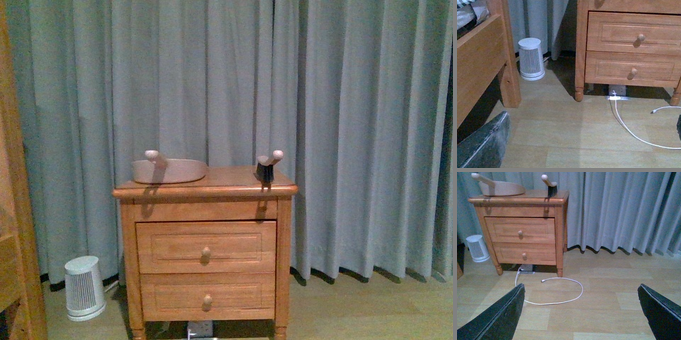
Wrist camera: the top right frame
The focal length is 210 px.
Could you check if the spot at 646,74 is closer to the camera than 100 centimeters?
Yes
The spot at 643,77 — depth (centimetres)?
80.1
Tell me the distance between the floor at 564,158 and the spot at 643,77. I need it in centimetres.
41.7
